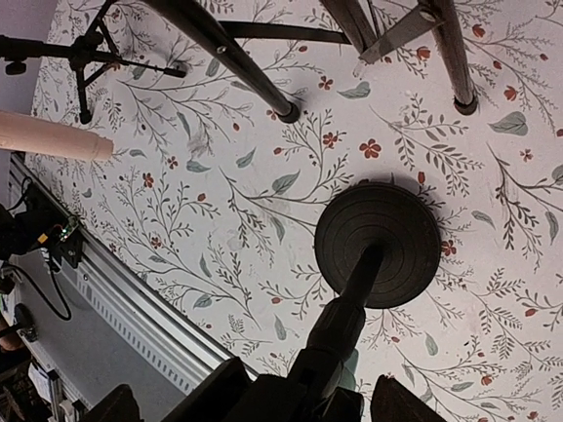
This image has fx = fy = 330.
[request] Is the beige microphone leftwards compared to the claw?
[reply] Yep.
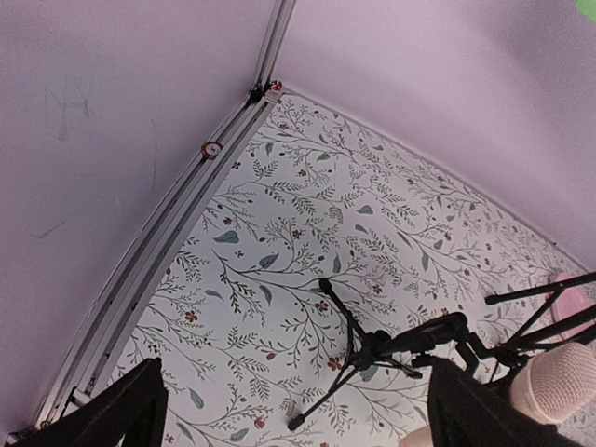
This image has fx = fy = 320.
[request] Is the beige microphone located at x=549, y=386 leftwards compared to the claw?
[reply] Nope.
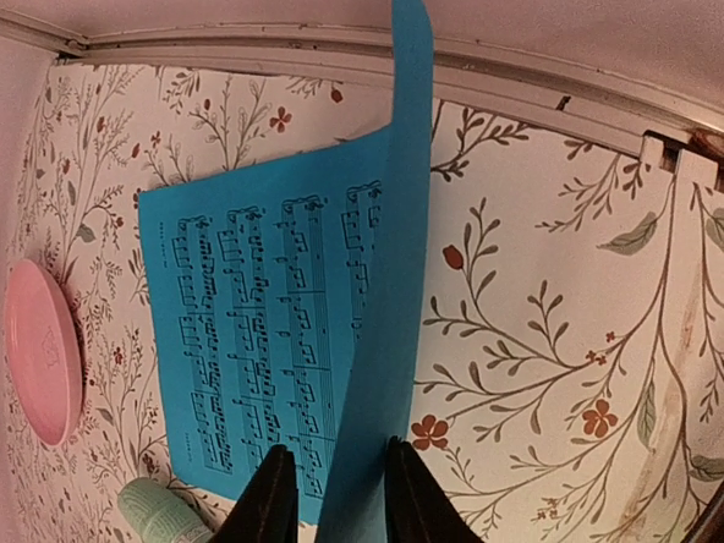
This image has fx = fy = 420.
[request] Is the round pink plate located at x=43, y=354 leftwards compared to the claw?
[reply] Yep.
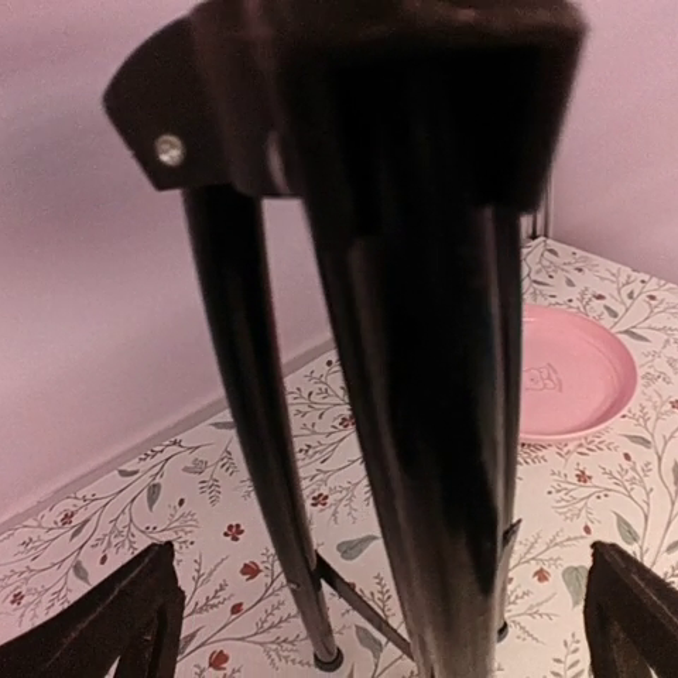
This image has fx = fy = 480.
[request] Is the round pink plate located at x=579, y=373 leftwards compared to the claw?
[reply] Nope.
